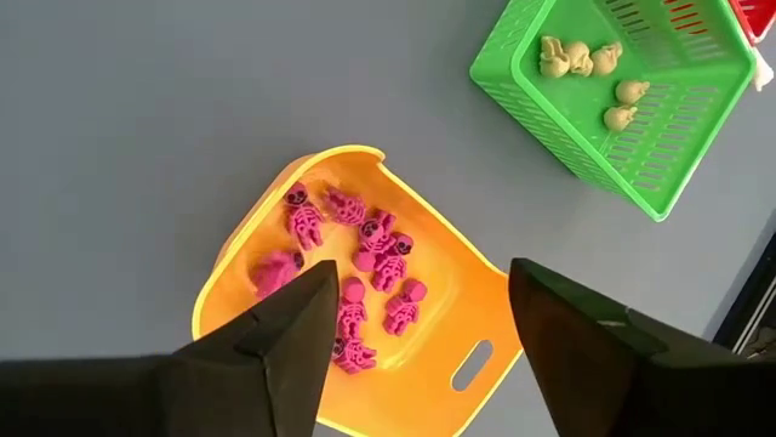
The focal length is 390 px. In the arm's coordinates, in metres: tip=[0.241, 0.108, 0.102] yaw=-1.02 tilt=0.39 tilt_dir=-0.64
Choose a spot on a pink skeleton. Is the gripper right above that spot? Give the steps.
Pink skeleton: pixel (306, 219)
Where the gripper would land: (340, 217)
Offset right in the image ≈ -0.017 m
Offset up in the image ≈ 0.001 m
Image right, in the arm's axes = (cos(yaw), sin(yaw)) = (cos(-1.02), sin(-1.02)) = (0.523, -0.852)
Image up, in the arm's axes = (-sin(yaw), cos(yaw)) = (0.852, 0.523)
Move = offset right · image right + offset up · image up = -0.017 · (0.523, -0.852) + 0.001 · (0.852, 0.523) = (-0.008, 0.015) m
Target = tip + move = (0.241, 0.108) + (-0.008, 0.015) = (0.233, 0.123) m
Distance to move = √((-0.008)² + 0.015²) = 0.017 m
Lined up (within 0.02 m)? 0.017 < 0.02, so yes
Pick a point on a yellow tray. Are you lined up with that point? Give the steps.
Yellow tray: pixel (394, 401)
Where the gripper would land: (340, 217)
Offset right in the image ≈ 0.025 m
Offset up in the image ≈ -0.102 m
Image right, in the arm's axes = (cos(yaw), sin(yaw)) = (cos(-1.02), sin(-1.02)) = (0.523, -0.852)
Image up, in the arm's axes = (-sin(yaw), cos(yaw)) = (0.852, 0.523)
Move = offset right · image right + offset up · image up = 0.025 · (0.523, -0.852) + (-0.102) · (0.852, 0.523) = (-0.074, -0.075) m
Target = tip + move = (0.241, 0.108) + (-0.074, -0.075) = (0.167, 0.033) m
Distance to move = √((-0.074)² + (-0.075)²) = 0.105 m
Lined up (within 0.02 m)? 0.105 ≥ 0.02, so no
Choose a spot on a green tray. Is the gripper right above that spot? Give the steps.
Green tray: pixel (688, 50)
Where the gripper would land: (340, 217)
Offset right in the image ≈ 0.219 m
Offset up in the image ≈ 0.093 m
Image right, in the arm's axes = (cos(yaw), sin(yaw)) = (cos(-1.02), sin(-1.02)) = (0.523, -0.852)
Image up, in the arm's axes = (-sin(yaw), cos(yaw)) = (0.852, 0.523)
Move = offset right · image right + offset up · image up = 0.219 · (0.523, -0.852) + 0.093 · (0.852, 0.523) = (0.194, -0.138) m
Target = tip + move = (0.241, 0.108) + (0.194, -0.138) = (0.435, -0.030) m
Distance to move = √(0.194² + (-0.138)²) = 0.238 m
Lined up (within 0.02 m)? 0.238 ≥ 0.02, so no
